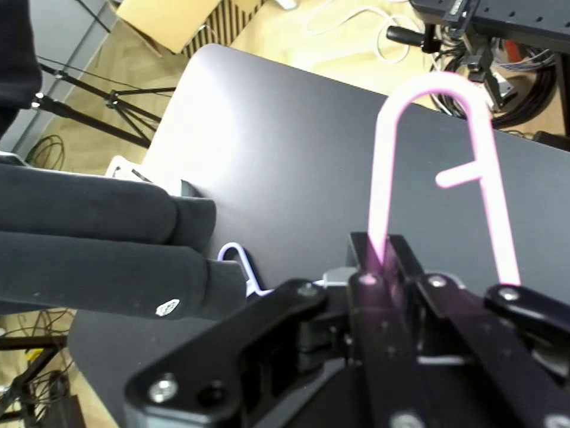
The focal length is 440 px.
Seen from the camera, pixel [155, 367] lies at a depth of 9 centimetres.
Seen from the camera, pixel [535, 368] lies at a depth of 8 centimetres.
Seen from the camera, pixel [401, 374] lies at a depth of 8 centimetres.
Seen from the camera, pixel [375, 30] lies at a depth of 170 centimetres.
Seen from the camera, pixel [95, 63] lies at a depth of 277 centimetres.
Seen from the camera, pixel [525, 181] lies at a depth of 48 centimetres.
